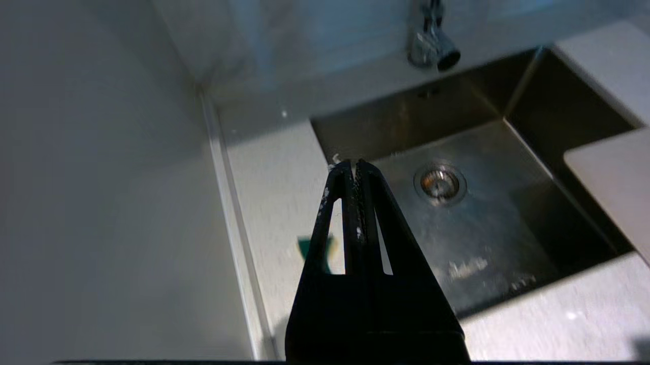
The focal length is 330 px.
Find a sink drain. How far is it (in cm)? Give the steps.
Pixel: (439, 181)
Endpoints: (419, 194), (461, 173)
Size in the image = sqrt((461 - 419)^2 + (194 - 173)^2) = 47 px
Physical size: about 10.6 cm
Distance = focal length * physical size / size in the image = 330 * 10.6 / 47 = 74.4 cm
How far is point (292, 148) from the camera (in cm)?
56.8
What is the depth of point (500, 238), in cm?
64.9
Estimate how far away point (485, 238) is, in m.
0.652
